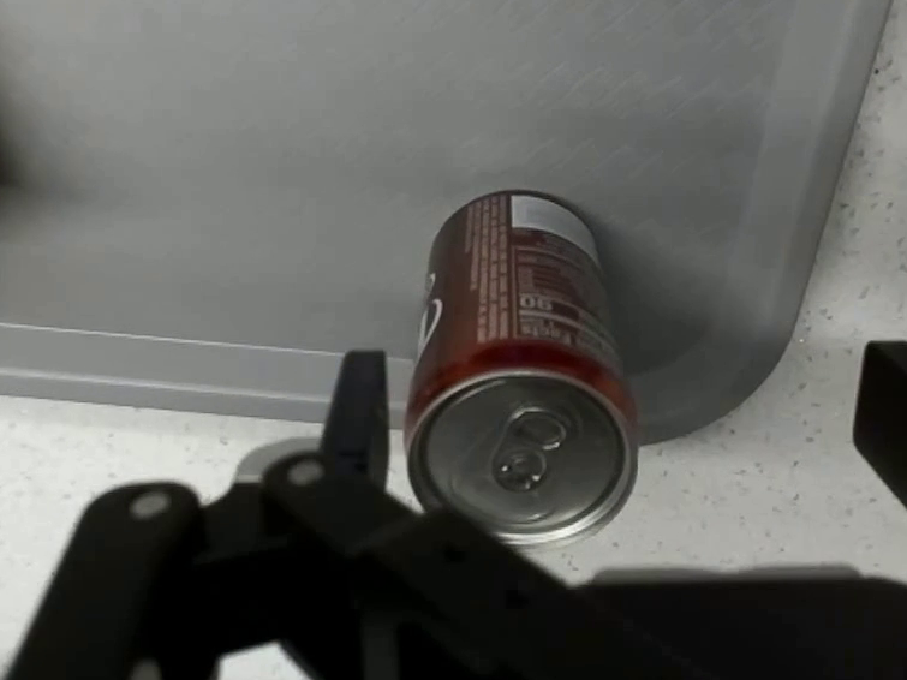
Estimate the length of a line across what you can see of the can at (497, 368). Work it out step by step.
True size ≈ 5.0 cm
Endpoints: (415, 368), (621, 368)
Size in the image = 621 − 415 = 206 px
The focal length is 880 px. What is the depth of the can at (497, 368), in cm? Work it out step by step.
Depth = focal length × true size ÷ size in the image = 880 × 5.0 ÷ 206 = 21.4 cm
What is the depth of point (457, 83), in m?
0.269
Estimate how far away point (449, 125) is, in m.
0.276
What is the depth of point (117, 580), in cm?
9.2
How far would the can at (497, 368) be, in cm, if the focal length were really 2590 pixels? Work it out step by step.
Depth = focal length × true size ÷ size in the image = 2590 × 5.0 ÷ 206 = 62.9 cm
